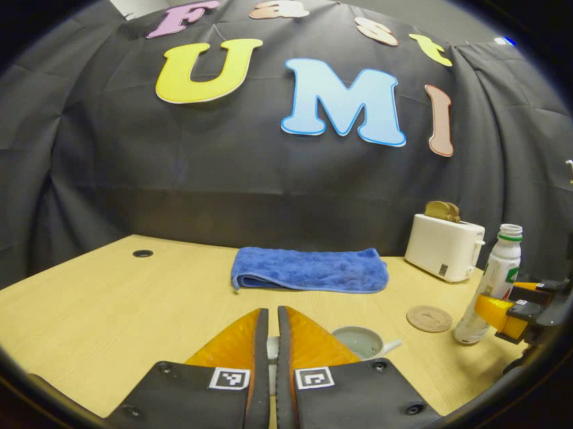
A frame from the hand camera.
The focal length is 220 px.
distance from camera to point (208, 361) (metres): 0.07
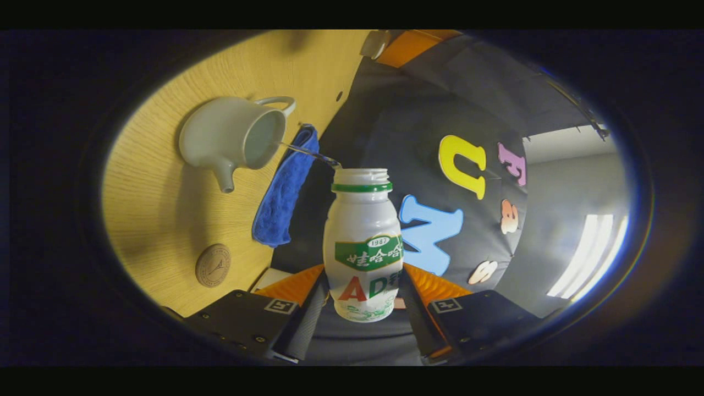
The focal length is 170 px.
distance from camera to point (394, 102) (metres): 0.49
